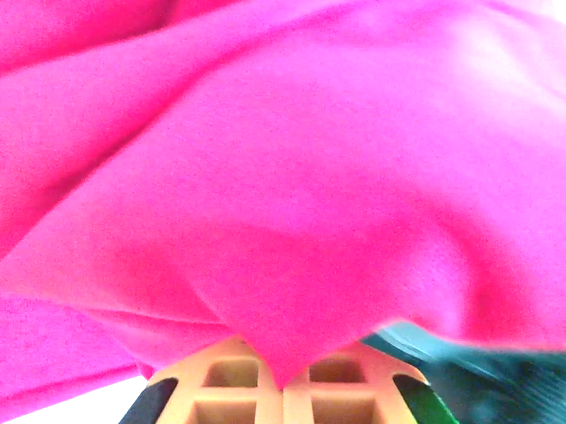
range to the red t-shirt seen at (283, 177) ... 2.4 inches
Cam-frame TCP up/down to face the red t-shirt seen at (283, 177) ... Up
